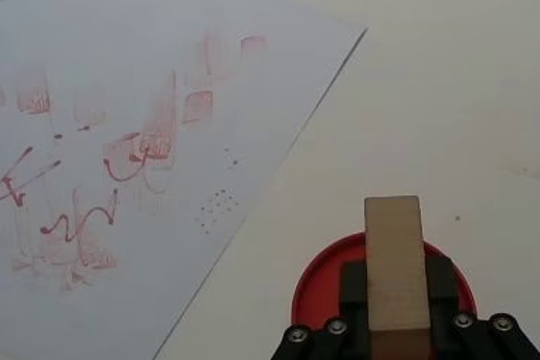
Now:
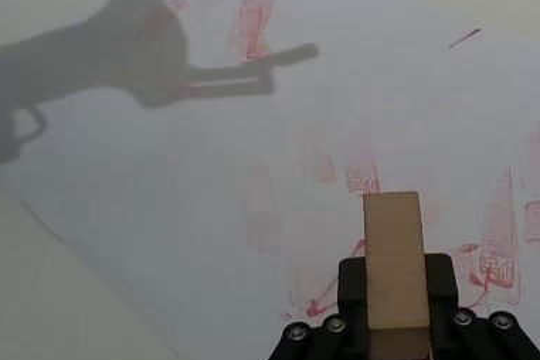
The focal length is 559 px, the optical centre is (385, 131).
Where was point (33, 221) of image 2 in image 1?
out of view
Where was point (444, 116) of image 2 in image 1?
[115, 36]
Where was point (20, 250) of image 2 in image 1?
out of view
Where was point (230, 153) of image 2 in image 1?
out of view
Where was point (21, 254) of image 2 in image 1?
out of view
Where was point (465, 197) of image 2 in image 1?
[131, 97]
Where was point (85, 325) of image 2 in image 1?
out of view
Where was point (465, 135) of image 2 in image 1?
[134, 48]
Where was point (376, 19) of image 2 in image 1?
out of view
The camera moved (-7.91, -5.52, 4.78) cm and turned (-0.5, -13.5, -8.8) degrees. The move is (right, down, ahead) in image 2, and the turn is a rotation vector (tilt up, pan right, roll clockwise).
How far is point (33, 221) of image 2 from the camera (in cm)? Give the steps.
Match in image 1: out of view, so can't triangulate
Estimated depth ≈ 21.6 cm
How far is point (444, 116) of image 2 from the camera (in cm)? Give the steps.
Match in image 1: (115, 36)
Lens distortion: small
Corrected for the turn = (115, 36) rotated by (0.5, 13.5, 8.8) degrees = (279, 11)
Parallax in x = 279 - 444 = -165 px
Pixels from centre = 279 - 385 = -106 px
Depth = (focal length × move right - pixels from centre × move ahead) / parallax = (559 × (-7.91) - (-106) × 4.78) / (-165) = (-4421.69 - (-506.68)) / (-165) = -3915.01 / (-165) = 23.7 cm
